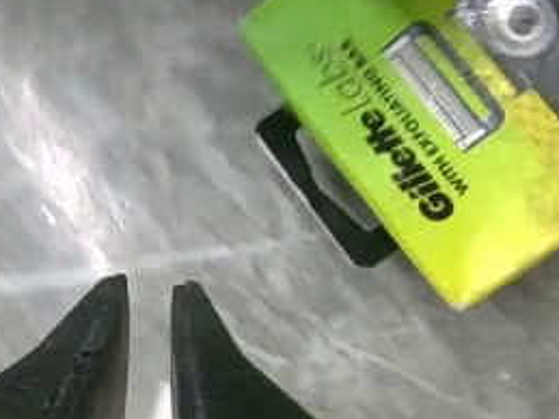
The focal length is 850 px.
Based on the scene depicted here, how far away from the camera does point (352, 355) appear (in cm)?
27.7

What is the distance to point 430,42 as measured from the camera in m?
0.222

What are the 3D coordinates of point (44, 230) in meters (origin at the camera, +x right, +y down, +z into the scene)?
(-0.083, 0.007, 0.292)

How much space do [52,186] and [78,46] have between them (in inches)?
1.99

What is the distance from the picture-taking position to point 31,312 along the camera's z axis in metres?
0.291

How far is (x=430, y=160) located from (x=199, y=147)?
91mm

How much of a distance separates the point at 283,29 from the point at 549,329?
12.4 cm

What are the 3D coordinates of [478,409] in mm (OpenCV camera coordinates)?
(60, 62, 272)

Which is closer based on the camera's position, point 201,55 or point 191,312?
point 191,312

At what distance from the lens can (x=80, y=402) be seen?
9.0cm

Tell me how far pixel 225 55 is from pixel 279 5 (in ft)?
0.194

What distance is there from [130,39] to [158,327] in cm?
10.0

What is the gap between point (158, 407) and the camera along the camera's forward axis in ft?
0.931

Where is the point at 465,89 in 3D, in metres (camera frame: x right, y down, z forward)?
(0.046, -0.030, 0.220)

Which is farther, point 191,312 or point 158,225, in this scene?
point 158,225

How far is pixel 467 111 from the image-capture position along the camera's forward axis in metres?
0.220

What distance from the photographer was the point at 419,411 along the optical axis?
0.274 m

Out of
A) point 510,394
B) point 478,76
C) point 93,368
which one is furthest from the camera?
point 510,394

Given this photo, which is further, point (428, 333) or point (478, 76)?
point (428, 333)

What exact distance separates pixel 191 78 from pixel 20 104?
63 mm

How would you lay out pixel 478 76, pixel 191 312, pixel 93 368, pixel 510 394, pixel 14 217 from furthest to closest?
pixel 14 217, pixel 510 394, pixel 478 76, pixel 191 312, pixel 93 368

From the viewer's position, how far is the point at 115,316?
134 mm

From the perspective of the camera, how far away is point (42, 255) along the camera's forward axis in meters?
0.292
